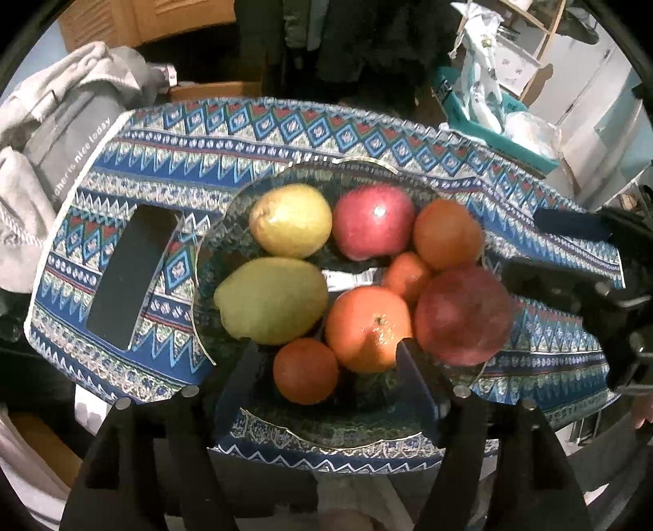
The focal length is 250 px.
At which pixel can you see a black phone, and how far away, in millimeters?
(130, 277), 198 millimeters

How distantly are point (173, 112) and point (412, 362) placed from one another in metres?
0.406

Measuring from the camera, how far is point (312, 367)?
0.508 ft

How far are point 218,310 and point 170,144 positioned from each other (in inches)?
10.01

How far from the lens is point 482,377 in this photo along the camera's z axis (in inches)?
7.39

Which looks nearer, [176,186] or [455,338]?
[455,338]

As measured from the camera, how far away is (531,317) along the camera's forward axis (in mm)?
224

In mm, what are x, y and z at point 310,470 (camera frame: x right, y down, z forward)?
(-12, 162, 162)

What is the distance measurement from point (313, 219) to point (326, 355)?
9.7 cm

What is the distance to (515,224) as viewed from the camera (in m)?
0.266

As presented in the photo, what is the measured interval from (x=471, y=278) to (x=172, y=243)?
27.1 cm

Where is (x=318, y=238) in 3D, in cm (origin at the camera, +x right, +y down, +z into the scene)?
(-0.5, -2.8, 18.9)

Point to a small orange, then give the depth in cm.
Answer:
(306,369), 15.3 cm

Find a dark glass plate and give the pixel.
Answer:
(367, 412)

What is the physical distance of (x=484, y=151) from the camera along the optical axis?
0.285 metres

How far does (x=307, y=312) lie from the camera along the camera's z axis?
169 millimetres

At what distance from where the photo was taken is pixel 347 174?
236mm

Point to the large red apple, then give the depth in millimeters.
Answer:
(463, 314), 134 millimeters

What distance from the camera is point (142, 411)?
2.38 inches

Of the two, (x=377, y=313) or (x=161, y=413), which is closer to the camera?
(x=161, y=413)

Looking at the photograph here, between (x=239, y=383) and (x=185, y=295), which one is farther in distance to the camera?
(x=185, y=295)
